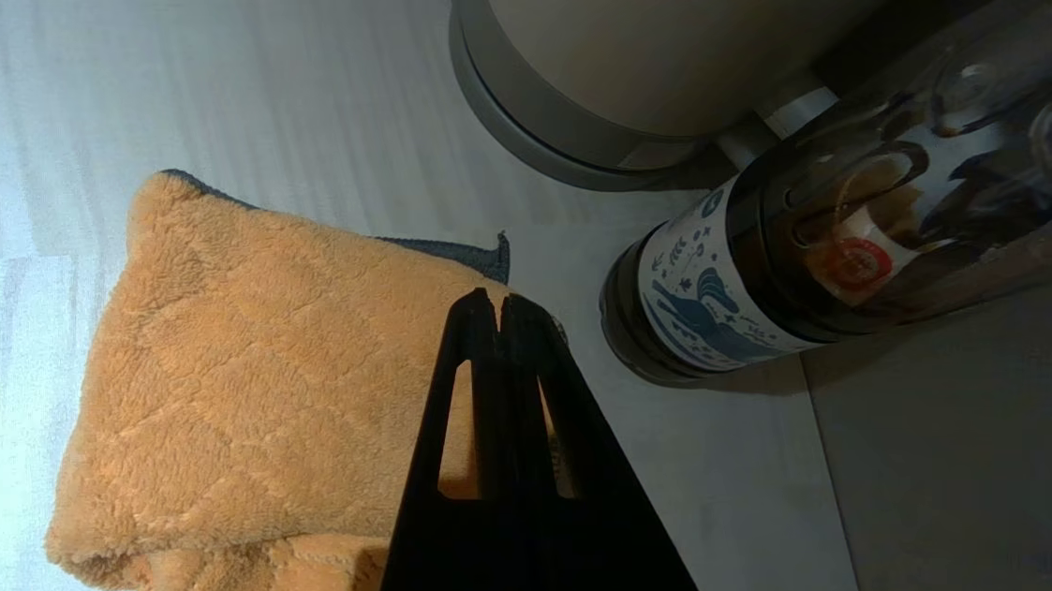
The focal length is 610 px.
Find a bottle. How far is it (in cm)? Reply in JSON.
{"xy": [875, 228], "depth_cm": 13.7}
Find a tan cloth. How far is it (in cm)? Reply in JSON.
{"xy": [267, 338], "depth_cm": 18.2}
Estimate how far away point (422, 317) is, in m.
0.200
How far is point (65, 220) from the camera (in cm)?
22.4
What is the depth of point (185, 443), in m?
0.165
